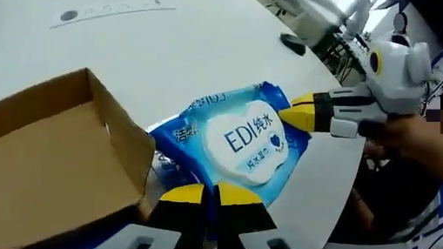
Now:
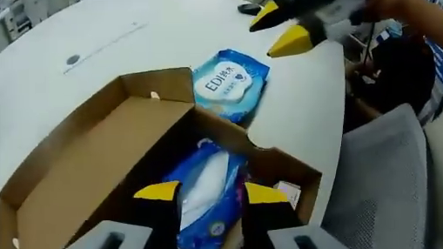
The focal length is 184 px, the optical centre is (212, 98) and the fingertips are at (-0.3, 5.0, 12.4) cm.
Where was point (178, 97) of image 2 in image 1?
[128, 167]
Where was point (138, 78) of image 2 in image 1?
[99, 91]
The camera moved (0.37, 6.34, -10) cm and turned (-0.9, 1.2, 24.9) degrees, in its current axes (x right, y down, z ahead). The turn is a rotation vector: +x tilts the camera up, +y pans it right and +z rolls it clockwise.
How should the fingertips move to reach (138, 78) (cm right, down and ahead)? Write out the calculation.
Match in image 1: (99, 91)
Lens distortion: too large to triangulate
Depth by eye ≈ 24.4 cm
Right of the camera ≈ -10.4 cm
Down from the camera ≈ -2.9 cm
From the fingertips = (right, down, depth) - fingertips = (-10.4, -2.9, 24.4) - (-0.3, 5.0, 12.4) = (-10.1, -7.9, 12.0) cm
Between the fingers? no
